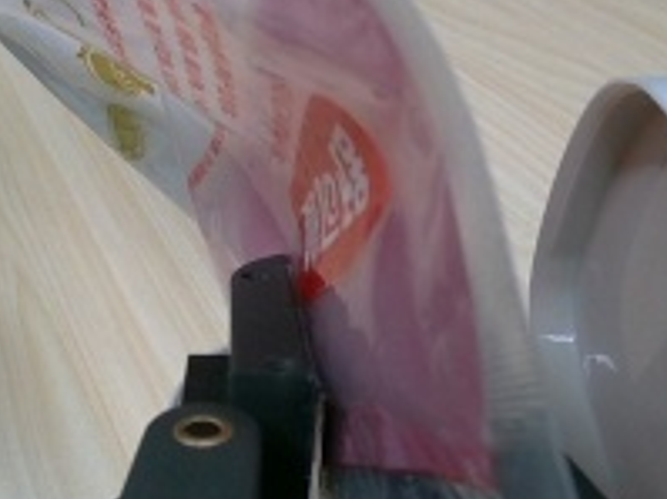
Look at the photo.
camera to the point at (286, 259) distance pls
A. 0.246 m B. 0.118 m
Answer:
B.
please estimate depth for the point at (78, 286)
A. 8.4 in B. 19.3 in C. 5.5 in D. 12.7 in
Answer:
D.
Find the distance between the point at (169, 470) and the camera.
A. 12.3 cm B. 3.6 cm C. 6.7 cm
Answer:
C.
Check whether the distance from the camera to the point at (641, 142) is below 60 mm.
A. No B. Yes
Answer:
A.
